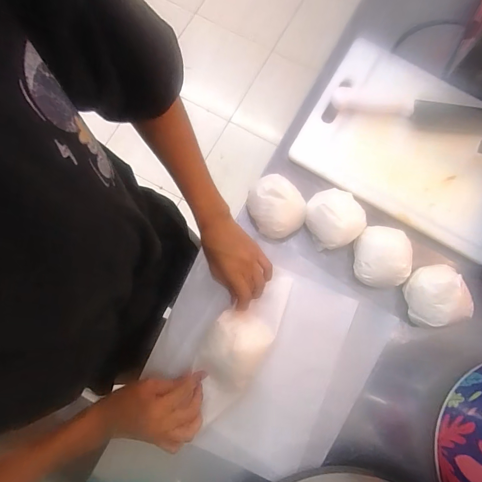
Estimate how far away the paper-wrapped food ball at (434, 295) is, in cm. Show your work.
Endpoints: (403, 295), (471, 295)
True size ≈ 9.6 cm
Apparent size = 471 - 403 = 68 px
Focal length ≈ 340 px
Distance from the camera = focal length * true size / apparent size = 340 * 9.6 / 68 = 48.0 cm
